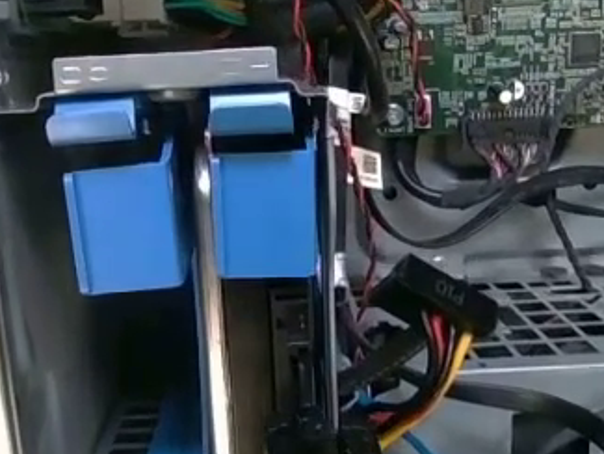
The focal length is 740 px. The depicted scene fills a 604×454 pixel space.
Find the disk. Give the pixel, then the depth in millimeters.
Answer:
(262, 209), 151 millimeters

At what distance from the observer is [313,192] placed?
0.152m

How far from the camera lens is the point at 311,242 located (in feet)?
0.503

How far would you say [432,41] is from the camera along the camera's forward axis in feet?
0.914

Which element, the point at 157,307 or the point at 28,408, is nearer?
the point at 28,408

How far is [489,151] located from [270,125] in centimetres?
16.3

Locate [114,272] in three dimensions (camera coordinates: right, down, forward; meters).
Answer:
(-0.039, 0.009, 0.151)

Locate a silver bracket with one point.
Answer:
(160, 71)

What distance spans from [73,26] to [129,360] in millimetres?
134

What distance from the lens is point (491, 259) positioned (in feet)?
1.026

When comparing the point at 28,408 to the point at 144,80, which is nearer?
the point at 144,80

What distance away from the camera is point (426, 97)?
0.918ft

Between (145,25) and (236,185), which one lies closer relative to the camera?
(236,185)

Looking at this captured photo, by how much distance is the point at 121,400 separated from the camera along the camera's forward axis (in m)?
0.254

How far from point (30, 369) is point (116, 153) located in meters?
0.058

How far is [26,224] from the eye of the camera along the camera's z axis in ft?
0.525

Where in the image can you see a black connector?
(433, 302)

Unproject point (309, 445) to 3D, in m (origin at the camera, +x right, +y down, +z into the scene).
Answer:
(0.001, 0.043, 0.144)

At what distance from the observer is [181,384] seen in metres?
0.265

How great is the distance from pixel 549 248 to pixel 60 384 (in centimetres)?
20.7
